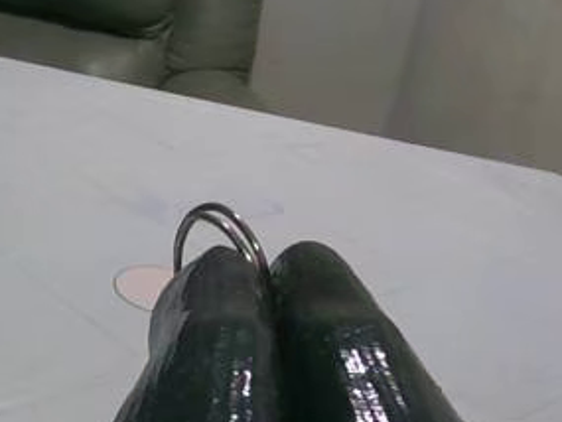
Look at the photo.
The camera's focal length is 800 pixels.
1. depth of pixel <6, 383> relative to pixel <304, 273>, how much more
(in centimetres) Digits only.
22.3
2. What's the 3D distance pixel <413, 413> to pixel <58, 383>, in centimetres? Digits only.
27.9
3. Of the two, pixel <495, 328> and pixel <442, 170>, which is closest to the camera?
pixel <495, 328>
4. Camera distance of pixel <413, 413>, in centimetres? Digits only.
6.8
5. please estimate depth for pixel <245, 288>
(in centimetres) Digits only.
8.5
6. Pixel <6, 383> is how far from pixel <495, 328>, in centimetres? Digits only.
28.4
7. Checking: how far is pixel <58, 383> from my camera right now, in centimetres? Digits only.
32.1
